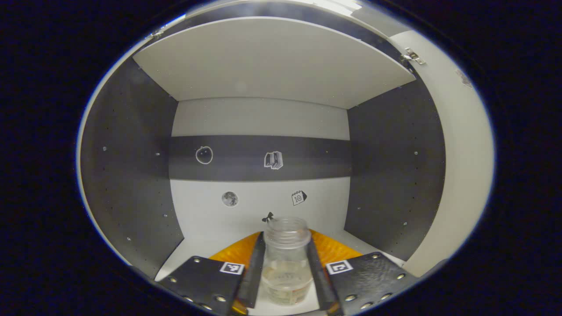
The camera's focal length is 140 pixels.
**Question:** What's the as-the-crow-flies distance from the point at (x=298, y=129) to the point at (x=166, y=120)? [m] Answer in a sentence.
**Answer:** The distance of the point at (x=298, y=129) from the point at (x=166, y=120) is about 0.343 meters.

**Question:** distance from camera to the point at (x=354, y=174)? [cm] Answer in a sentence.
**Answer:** The camera is separated from the point at (x=354, y=174) by 37.3 centimeters.

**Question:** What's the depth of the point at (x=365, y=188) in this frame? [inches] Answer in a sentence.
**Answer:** Looking through the camera, the point at (x=365, y=188) is about 12.7 inches away.

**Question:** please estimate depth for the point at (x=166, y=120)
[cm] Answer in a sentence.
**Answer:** The point at (x=166, y=120) appears at a camera distance of 24.5 centimeters.

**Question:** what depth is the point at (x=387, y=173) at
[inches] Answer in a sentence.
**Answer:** The point at (x=387, y=173) appears at a camera distance of 9.9 inches.

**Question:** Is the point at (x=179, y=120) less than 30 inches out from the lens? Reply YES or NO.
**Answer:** YES

